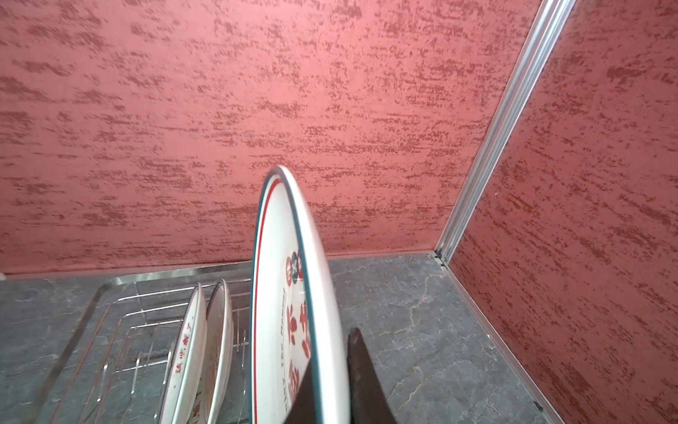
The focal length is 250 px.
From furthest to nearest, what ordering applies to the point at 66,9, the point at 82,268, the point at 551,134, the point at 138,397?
the point at 82,268
the point at 551,134
the point at 138,397
the point at 66,9

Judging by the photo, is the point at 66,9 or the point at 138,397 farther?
the point at 138,397

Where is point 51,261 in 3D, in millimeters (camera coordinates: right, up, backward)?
(-563, -91, -477)

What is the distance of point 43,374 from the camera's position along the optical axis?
34.6 centimetres

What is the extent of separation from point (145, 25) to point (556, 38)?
0.65 meters

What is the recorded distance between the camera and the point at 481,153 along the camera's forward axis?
562mm

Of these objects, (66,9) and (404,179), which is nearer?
(66,9)

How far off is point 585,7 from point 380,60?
335 mm

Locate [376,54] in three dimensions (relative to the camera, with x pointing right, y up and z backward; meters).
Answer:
(0.062, 0.244, -0.400)

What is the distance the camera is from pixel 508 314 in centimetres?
54.3

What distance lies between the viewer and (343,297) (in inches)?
20.50

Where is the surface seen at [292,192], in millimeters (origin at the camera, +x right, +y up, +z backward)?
(-18, 7, -97)

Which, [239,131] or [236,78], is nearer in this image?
[236,78]

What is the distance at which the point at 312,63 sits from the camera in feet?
1.26

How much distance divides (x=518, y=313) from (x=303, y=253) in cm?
61.5

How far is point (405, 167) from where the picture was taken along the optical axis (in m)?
0.54

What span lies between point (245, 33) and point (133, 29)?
14.0cm

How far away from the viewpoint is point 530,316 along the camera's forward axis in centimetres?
49.9

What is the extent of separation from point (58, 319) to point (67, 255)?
13.2 centimetres

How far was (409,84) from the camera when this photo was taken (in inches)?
17.41

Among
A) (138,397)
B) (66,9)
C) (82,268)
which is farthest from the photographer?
(82,268)

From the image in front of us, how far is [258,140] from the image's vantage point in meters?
0.43

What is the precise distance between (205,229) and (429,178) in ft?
1.65
